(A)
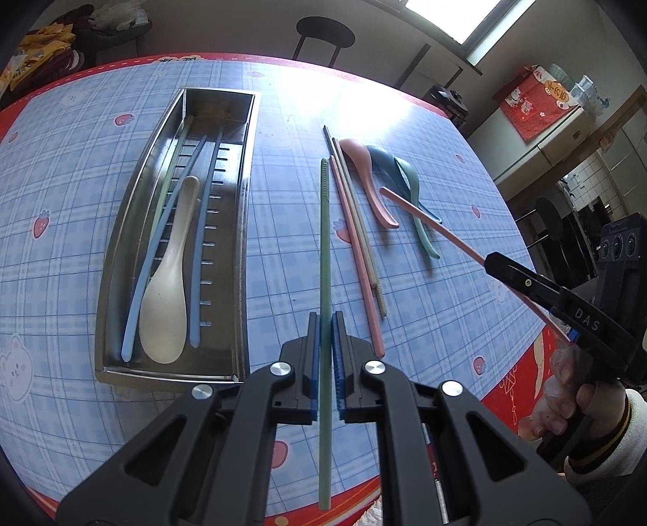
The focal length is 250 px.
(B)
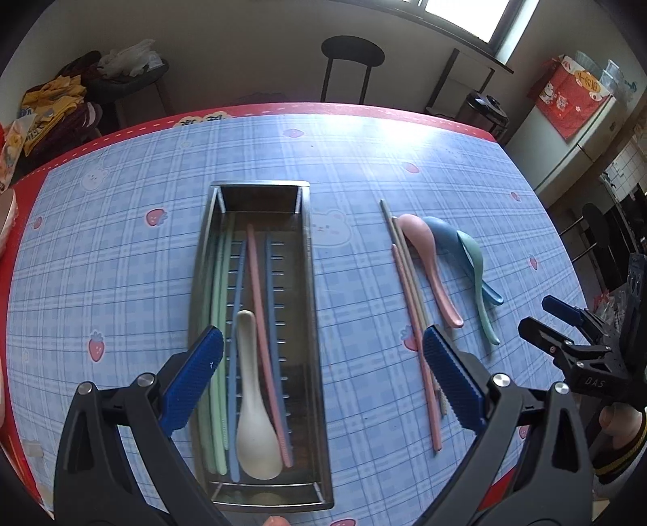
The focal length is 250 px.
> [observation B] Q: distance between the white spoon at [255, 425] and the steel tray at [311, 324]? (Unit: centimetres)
9 cm
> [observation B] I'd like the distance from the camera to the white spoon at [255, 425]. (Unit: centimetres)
16 cm
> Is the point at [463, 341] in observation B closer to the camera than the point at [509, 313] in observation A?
yes
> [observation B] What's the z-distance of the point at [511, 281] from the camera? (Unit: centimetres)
29 cm
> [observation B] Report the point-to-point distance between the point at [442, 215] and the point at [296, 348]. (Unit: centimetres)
26 cm
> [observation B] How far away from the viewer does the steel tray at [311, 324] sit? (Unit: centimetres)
18 cm
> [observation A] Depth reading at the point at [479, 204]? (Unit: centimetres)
41 cm
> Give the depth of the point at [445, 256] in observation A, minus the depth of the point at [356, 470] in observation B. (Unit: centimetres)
13 cm
